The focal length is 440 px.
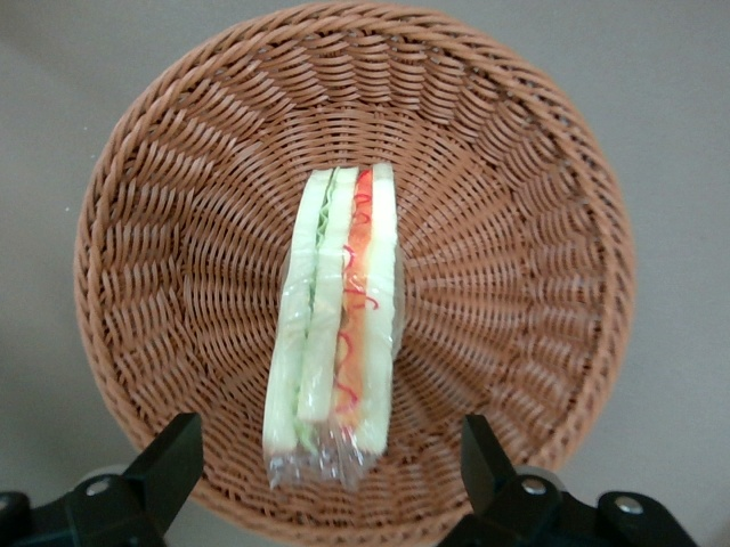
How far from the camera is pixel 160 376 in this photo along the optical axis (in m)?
0.264

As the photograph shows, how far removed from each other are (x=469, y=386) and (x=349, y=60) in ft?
0.666

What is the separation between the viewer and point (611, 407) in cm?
29.4

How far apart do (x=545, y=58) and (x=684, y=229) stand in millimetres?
137

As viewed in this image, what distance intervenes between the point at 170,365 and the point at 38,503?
6.46 inches

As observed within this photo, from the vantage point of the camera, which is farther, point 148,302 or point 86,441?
point 86,441

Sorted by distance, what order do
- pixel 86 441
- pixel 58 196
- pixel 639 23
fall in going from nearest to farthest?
pixel 639 23, pixel 58 196, pixel 86 441

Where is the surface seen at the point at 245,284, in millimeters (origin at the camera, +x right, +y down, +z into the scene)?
(-77, 3, 277)

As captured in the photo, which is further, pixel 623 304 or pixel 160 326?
pixel 160 326

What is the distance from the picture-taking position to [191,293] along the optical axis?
0.279 meters

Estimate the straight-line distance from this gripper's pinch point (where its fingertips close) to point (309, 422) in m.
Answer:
0.010

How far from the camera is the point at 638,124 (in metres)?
0.267

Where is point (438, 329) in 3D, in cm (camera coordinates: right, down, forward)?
(4.4, 3.1, 27.4)

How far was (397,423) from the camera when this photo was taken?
0.934 ft

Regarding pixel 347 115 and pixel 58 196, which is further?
pixel 58 196

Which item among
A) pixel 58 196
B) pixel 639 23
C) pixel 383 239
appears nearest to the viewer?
pixel 383 239

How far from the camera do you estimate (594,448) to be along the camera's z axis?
0.981ft

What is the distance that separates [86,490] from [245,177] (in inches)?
7.78

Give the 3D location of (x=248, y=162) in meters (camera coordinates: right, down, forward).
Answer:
(-0.072, -0.070, 0.265)

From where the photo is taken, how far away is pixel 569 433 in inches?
9.32

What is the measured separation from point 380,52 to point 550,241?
13.8 centimetres

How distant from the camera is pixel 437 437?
28.4 cm

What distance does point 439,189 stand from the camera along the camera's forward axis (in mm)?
262

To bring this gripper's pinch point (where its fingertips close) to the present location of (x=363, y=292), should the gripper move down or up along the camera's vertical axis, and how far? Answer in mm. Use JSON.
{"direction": "up", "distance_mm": 47}

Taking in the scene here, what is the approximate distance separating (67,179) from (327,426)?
242mm

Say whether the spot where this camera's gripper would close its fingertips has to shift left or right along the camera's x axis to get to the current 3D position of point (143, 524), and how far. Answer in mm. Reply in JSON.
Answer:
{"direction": "left", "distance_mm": 32}

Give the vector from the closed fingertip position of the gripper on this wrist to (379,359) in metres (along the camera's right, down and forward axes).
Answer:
(0.017, -0.020, 0.017)
